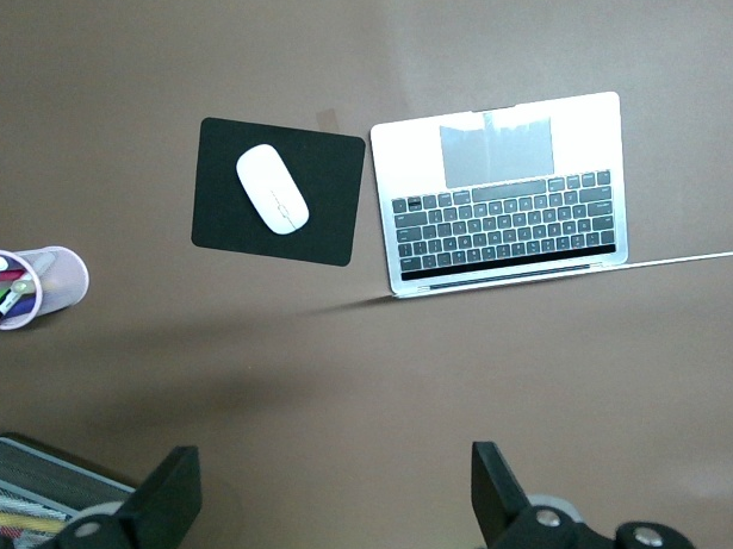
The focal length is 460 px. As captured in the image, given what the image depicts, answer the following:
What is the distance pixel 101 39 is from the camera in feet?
1.84

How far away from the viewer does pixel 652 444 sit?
61.4cm

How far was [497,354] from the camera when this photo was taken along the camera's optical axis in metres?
0.60

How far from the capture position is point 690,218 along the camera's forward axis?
57.4 centimetres

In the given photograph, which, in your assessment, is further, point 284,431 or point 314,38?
point 284,431

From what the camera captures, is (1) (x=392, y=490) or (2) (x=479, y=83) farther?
(1) (x=392, y=490)

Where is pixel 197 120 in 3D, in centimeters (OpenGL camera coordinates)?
(-21.0, 19.1, -57.2)

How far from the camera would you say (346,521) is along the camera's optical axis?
2.094ft

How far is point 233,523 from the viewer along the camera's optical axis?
2.110ft

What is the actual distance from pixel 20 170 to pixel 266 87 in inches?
13.09

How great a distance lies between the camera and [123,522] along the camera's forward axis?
111 millimetres

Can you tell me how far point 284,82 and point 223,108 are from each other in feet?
0.27

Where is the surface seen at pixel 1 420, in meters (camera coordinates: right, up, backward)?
(-0.503, -0.202, -0.630)

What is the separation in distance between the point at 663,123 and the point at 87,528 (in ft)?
2.19

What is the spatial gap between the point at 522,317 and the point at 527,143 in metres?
0.22

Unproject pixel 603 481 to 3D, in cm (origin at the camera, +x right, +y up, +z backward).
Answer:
(32.4, -28.4, -62.2)

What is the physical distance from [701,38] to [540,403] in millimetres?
485

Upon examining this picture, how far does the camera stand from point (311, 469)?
63.0 cm

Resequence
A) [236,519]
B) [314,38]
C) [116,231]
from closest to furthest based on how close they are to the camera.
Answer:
[314,38] < [116,231] < [236,519]

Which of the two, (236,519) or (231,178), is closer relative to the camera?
(231,178)

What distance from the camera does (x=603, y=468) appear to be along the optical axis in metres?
0.62

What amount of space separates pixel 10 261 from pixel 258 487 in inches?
16.40

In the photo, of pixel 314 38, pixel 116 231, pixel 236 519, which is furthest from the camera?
pixel 236 519
